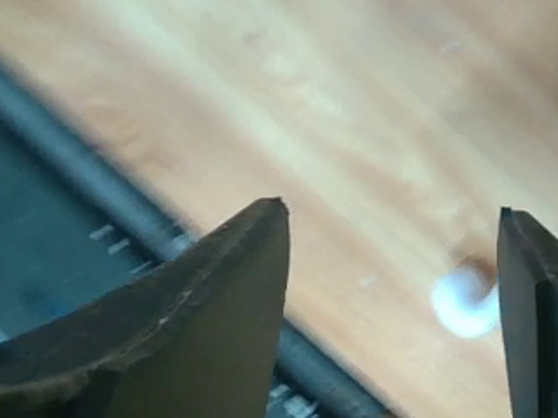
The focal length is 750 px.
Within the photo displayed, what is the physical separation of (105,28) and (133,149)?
42 millimetres

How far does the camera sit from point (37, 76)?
0.859 feet

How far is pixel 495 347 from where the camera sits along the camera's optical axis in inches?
8.32

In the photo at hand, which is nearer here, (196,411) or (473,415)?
(196,411)

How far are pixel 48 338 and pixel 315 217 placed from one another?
139 mm

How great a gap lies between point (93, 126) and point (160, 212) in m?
0.037

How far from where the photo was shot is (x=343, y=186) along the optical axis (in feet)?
0.691

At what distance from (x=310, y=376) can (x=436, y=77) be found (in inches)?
5.43

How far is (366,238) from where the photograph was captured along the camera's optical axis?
0.217 metres

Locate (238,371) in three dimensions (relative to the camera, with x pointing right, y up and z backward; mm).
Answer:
(-5, -24, -116)

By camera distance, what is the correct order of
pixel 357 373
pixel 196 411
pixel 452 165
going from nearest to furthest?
pixel 196 411, pixel 452 165, pixel 357 373

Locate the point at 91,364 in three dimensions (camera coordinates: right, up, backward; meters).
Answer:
(-0.017, -0.014, -0.077)

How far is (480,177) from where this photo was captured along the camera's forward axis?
18.3 cm

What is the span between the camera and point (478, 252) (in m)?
0.197

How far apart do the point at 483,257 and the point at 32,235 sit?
0.192 metres

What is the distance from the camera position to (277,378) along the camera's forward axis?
0.940 ft

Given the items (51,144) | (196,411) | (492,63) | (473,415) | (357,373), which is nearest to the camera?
(196,411)

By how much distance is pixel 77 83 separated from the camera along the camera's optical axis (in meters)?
0.252

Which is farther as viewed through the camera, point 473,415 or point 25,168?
point 25,168

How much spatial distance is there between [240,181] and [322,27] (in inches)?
2.54

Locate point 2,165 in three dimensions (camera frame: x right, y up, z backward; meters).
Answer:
(-0.102, 0.018, -0.306)

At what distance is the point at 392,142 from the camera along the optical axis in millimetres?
193

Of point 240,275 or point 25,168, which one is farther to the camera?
point 25,168
